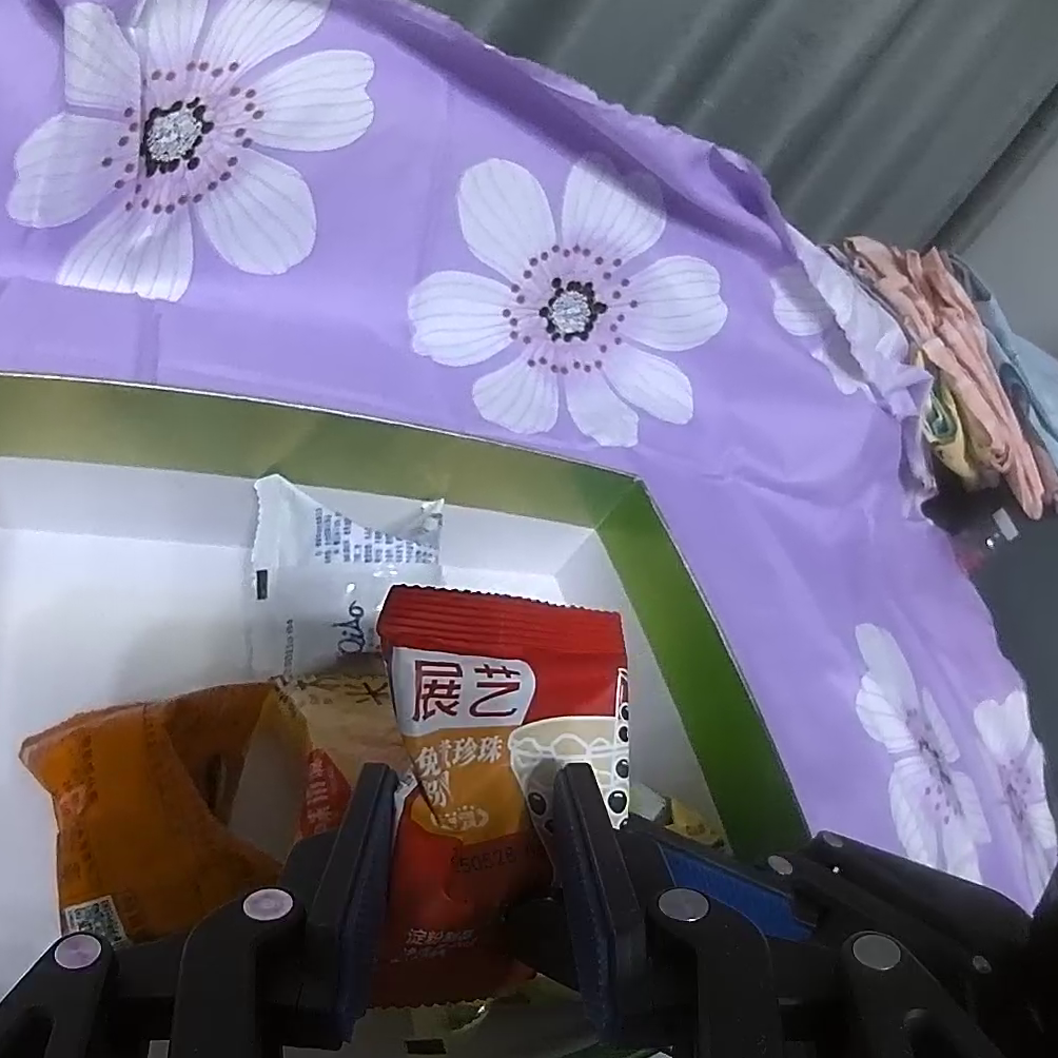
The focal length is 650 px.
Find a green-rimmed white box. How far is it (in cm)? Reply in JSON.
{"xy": [46, 557], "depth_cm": 19.2}
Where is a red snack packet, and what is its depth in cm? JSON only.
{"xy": [503, 691], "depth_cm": 12.2}
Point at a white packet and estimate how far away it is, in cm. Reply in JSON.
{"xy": [328, 572], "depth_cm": 19.9}
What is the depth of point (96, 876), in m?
0.114
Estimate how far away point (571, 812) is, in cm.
10.2
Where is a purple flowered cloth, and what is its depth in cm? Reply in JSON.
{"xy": [275, 187], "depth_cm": 31.9}
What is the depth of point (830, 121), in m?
0.744
